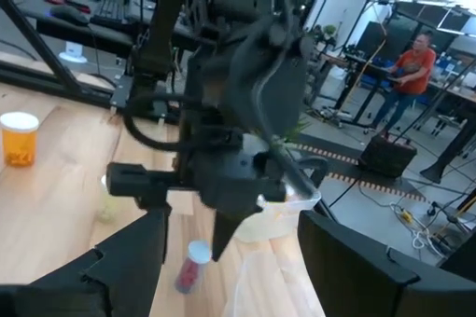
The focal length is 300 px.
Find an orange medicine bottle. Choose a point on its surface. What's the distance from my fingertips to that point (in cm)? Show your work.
Where the fingertips would meet: at (237, 220), depth: about 10.9 cm
Orange medicine bottle: at (19, 122), depth: about 39.4 cm
Ahead = object depth - fingertip depth = 39.4 - 10.9 = 28.5 cm
Right of the fingertips: about -25.9 cm
Down from the fingertips: about -8.0 cm
Distance = sqrt(ahead^2 + right^2 + down^2) = sqrt(28.5^2 + (-25.9)^2 + (-8.0)^2) = 39.3 cm
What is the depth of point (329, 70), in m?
4.59
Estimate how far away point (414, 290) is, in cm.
5.5
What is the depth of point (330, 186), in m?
2.93
